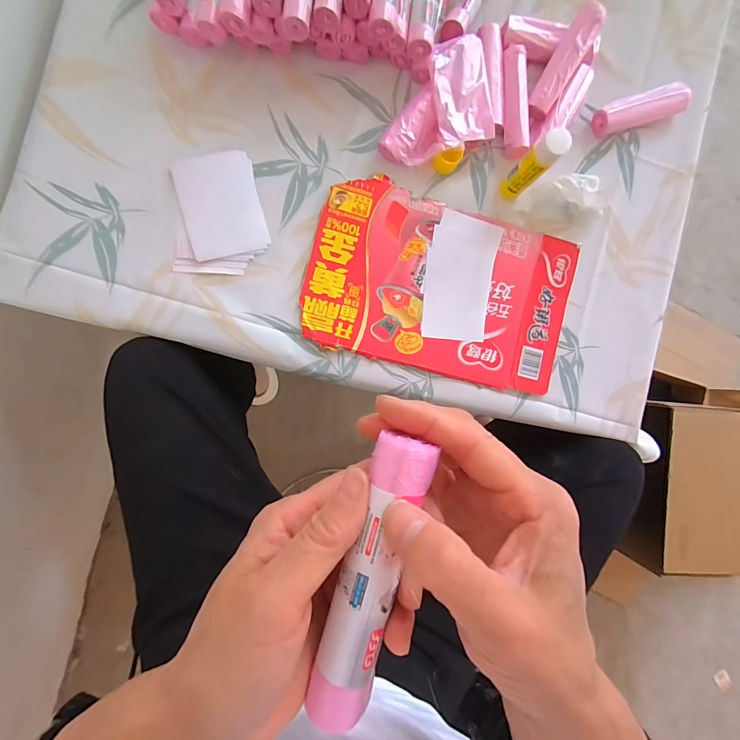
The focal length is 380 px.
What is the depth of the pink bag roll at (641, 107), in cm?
47.4
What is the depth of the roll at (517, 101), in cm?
45.6
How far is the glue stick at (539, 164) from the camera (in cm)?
42.1
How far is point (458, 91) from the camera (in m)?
0.43
